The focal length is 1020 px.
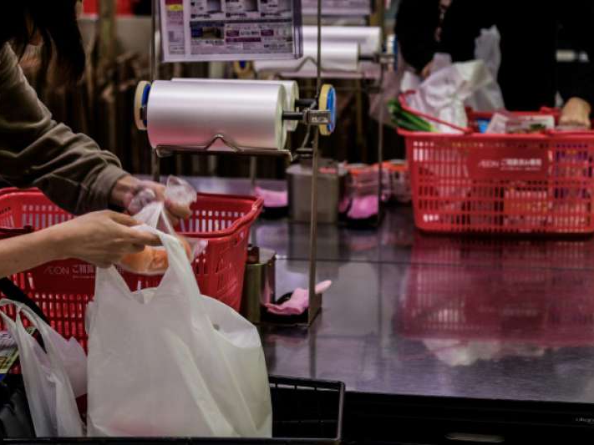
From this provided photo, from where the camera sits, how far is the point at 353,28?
130 inches

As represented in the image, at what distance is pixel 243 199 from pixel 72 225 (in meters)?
0.81

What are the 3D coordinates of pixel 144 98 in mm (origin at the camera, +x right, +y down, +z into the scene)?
(-335, -273, 2237)

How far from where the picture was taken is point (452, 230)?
3.14 metres

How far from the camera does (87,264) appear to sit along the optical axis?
1961 mm

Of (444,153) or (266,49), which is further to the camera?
(444,153)

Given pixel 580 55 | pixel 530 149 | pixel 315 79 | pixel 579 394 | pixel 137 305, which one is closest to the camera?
pixel 137 305

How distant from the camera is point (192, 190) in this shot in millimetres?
1903

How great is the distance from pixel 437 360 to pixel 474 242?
972 mm

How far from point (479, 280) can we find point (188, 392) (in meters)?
1.27

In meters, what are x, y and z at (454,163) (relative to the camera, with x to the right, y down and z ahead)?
(0.47, -0.18, 3.06)

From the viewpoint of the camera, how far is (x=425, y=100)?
10.4 ft

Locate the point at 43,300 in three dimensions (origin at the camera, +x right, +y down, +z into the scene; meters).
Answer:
(-0.50, 0.16, 2.02)

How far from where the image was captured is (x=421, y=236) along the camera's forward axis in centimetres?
313

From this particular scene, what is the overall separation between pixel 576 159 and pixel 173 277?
5.73 ft

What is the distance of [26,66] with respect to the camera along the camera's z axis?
6.38 feet

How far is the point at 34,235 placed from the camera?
1491 mm

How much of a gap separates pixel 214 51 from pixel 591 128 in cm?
142

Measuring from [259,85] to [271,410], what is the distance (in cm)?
69

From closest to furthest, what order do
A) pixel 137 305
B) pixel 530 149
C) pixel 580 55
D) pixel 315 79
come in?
pixel 137 305 → pixel 530 149 → pixel 315 79 → pixel 580 55

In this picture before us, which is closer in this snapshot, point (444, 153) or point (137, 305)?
point (137, 305)

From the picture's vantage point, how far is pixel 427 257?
9.52 feet

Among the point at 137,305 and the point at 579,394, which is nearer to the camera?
the point at 137,305
